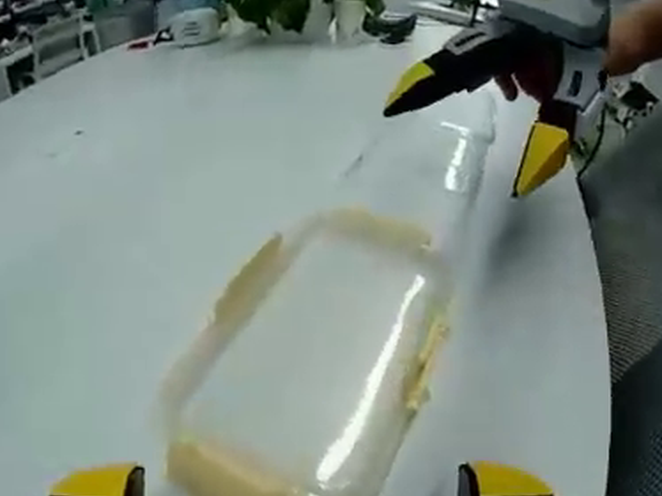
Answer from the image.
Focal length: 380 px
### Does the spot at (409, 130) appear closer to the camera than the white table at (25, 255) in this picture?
no

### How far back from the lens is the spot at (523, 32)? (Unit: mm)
The camera is 218 millimetres from the spot at (523, 32).

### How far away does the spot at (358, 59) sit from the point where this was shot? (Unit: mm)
663 millimetres or so.

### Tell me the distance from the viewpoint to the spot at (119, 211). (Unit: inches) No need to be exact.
About 10 inches from the camera.

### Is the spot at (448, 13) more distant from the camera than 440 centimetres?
no

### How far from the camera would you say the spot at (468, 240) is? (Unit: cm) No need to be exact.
I'd estimate 26 centimetres.

